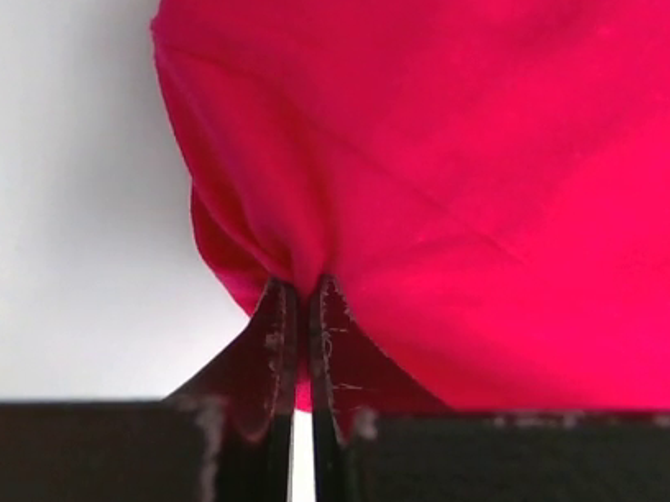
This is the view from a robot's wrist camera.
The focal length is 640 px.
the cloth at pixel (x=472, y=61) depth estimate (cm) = 13.5
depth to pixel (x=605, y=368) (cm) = 17.0
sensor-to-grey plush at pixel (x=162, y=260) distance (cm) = No grey plush in view
